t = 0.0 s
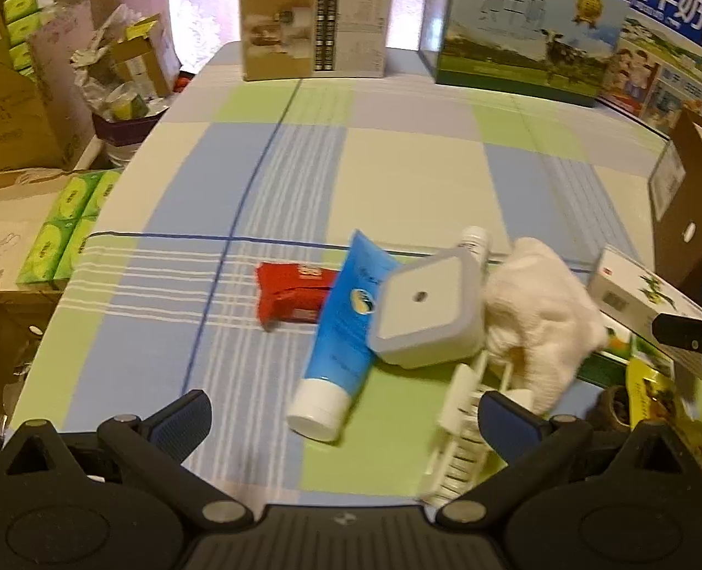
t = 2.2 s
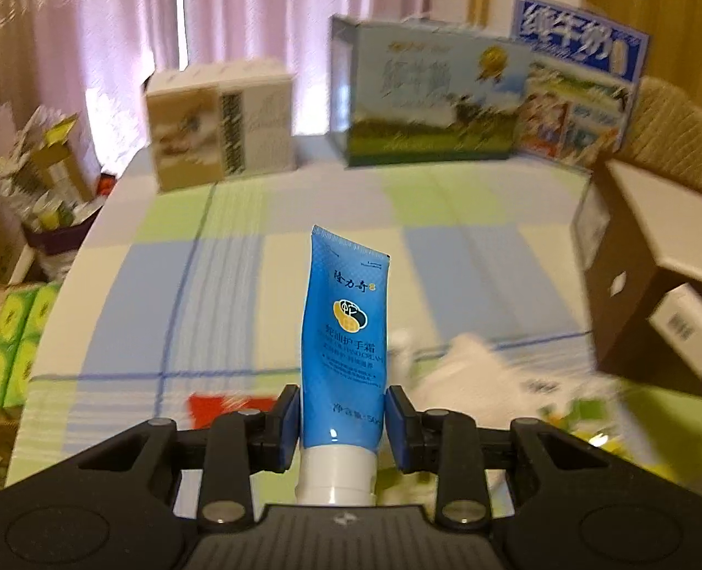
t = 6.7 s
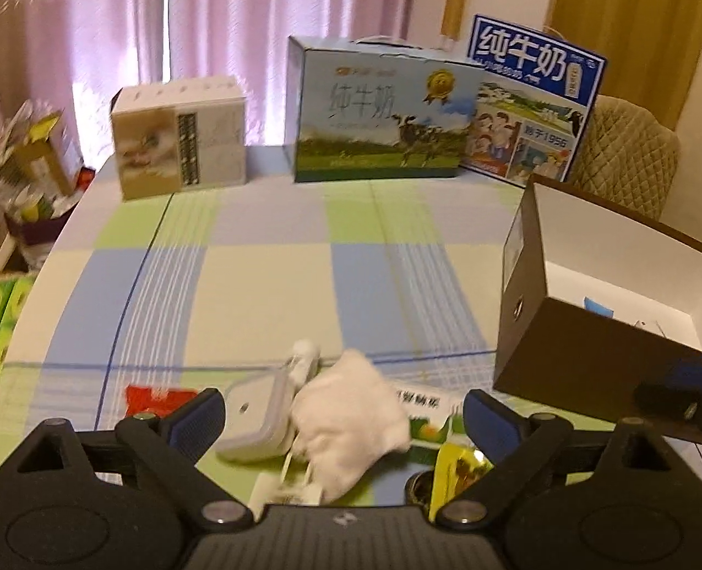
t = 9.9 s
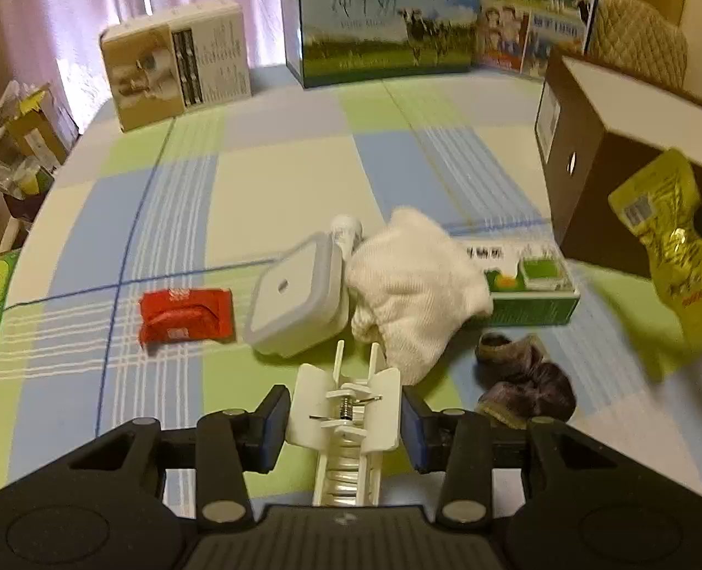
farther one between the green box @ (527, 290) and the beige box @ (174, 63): The beige box
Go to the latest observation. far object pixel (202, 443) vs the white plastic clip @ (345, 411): The white plastic clip @ (345, 411)
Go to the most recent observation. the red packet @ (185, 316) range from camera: 24.5 cm
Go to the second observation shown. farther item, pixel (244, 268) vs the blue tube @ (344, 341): Pixel (244, 268)
